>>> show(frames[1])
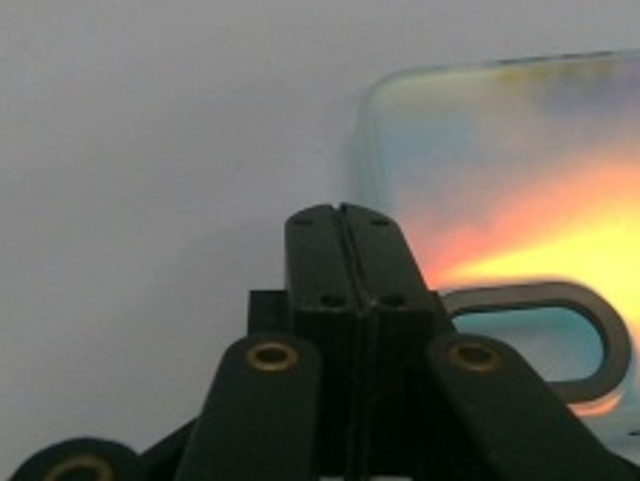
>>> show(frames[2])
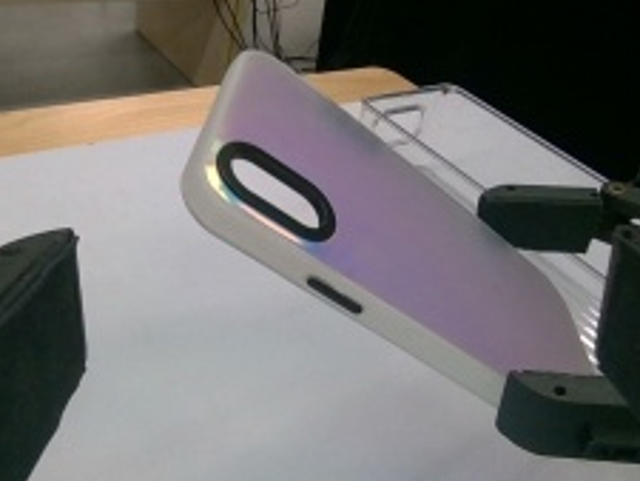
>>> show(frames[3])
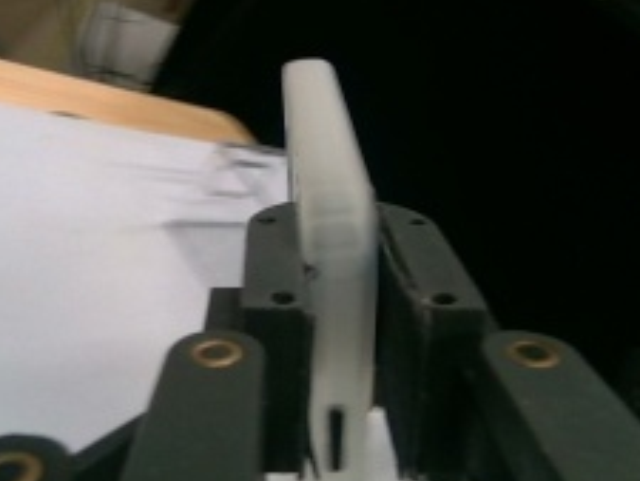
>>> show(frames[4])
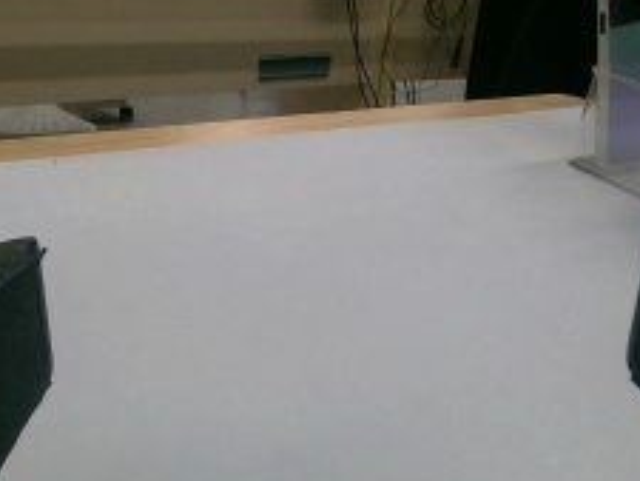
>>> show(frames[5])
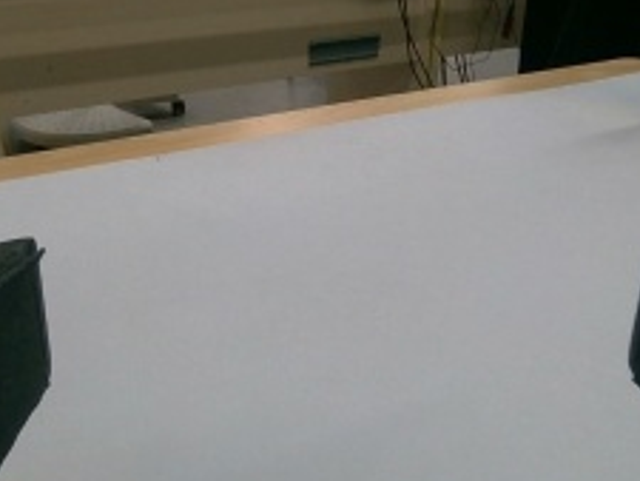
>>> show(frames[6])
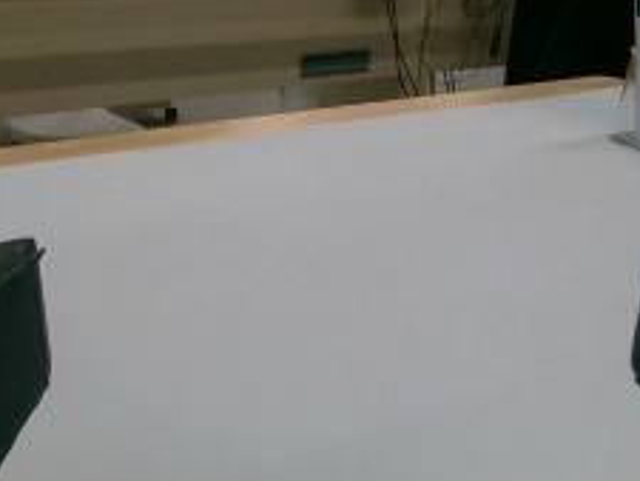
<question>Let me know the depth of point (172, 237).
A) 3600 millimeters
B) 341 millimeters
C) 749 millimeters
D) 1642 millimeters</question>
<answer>B) 341 millimeters</answer>
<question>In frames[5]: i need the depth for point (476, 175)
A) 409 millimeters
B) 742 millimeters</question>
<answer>A) 409 millimeters</answer>
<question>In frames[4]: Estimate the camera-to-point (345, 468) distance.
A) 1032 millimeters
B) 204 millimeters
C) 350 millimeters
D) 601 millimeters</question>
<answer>B) 204 millimeters</answer>
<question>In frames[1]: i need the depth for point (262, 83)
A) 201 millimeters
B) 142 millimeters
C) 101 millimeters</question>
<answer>B) 142 millimeters</answer>
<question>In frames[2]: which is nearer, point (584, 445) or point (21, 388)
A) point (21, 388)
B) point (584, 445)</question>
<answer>A) point (21, 388)</answer>
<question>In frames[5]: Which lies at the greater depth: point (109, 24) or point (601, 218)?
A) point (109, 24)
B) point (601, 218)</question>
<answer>A) point (109, 24)</answer>
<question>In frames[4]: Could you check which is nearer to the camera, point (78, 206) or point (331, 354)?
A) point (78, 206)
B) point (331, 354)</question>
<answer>B) point (331, 354)</answer>
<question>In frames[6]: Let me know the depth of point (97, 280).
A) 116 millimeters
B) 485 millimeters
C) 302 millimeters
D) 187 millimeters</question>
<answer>C) 302 millimeters</answer>
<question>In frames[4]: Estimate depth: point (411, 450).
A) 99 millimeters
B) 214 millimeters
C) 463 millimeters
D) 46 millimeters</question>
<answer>B) 214 millimeters</answer>
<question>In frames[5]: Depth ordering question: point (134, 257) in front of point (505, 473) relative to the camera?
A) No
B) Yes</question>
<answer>A) No</answer>
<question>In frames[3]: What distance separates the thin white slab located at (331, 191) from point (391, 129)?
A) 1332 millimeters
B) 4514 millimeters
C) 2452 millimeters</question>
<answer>A) 1332 millimeters</answer>
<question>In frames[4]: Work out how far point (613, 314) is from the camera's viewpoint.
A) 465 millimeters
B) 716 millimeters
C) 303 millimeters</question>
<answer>C) 303 millimeters</answer>
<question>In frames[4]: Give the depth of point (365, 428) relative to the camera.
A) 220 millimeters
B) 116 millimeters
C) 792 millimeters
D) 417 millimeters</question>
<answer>A) 220 millimeters</answer>
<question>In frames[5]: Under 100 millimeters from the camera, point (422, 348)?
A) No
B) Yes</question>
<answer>A) No</answer>
